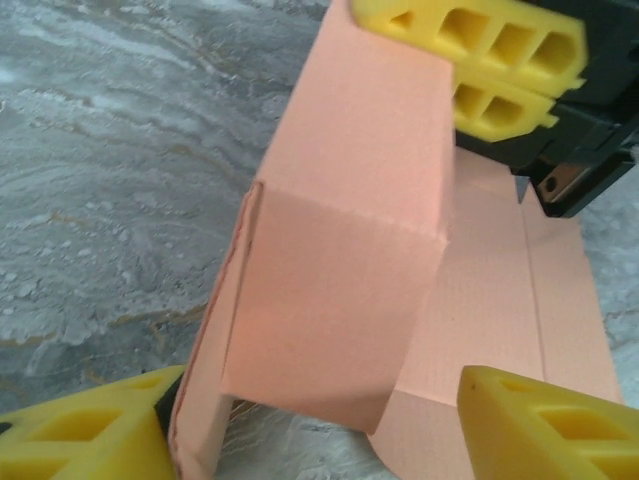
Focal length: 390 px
tool-frame planar fingertip move to the paper box at (349, 300): right: 0 cm and up: 3 cm
